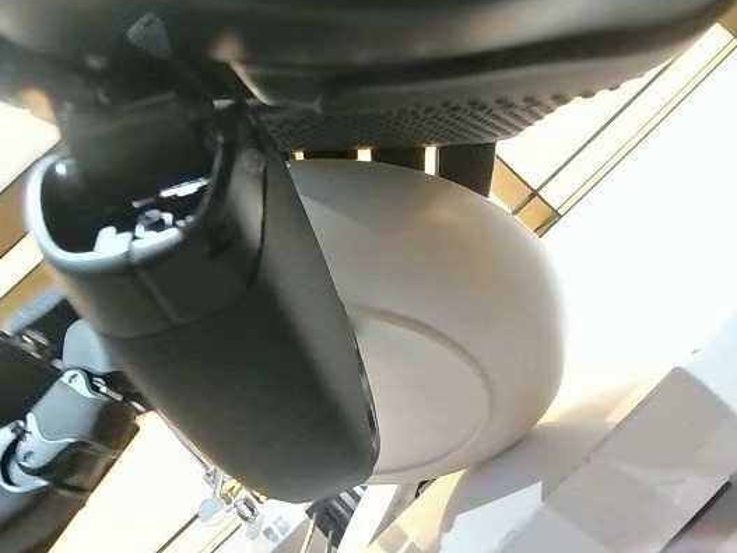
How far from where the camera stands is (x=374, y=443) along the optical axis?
90 millimetres

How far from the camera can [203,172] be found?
2.20 inches

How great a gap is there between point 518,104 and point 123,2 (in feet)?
0.17

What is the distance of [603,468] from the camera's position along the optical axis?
0.13 metres

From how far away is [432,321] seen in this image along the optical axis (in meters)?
0.12

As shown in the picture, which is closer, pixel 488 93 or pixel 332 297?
pixel 488 93

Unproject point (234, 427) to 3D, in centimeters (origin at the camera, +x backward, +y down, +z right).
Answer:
(-7.3, 2.7, -2.4)

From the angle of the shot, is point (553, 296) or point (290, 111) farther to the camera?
point (553, 296)

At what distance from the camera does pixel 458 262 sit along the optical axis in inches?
4.84

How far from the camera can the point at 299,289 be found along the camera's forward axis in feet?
0.23

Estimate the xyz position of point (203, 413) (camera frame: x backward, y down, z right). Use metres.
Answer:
(-0.071, 0.024, -0.029)

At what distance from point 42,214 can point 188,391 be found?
0.03 metres

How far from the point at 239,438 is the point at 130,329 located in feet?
0.09

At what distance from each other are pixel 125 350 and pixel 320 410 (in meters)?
0.03

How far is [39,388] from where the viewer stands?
0.16 m

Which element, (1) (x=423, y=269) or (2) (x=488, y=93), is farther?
(1) (x=423, y=269)

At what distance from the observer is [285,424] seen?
2.94 inches
